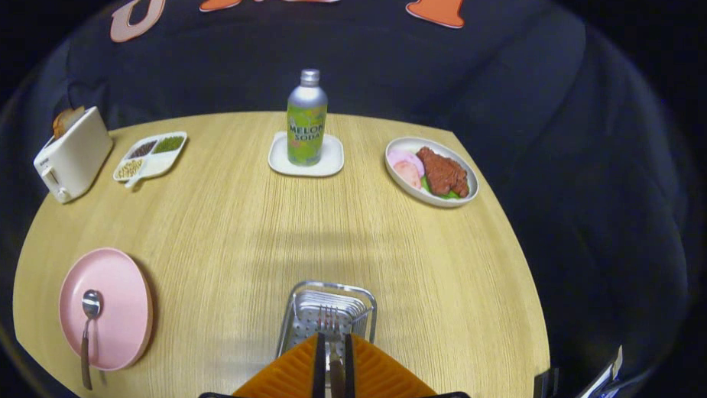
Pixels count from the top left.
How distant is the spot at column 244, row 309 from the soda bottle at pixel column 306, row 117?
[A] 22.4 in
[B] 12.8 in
B
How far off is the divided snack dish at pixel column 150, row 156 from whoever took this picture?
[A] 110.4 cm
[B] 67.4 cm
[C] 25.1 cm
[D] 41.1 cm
D
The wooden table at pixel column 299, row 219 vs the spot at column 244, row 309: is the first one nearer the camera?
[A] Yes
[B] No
B
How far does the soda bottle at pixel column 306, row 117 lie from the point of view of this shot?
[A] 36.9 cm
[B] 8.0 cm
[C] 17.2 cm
A
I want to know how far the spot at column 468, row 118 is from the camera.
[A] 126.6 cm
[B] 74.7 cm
B
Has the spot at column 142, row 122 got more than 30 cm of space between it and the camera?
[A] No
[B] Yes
B
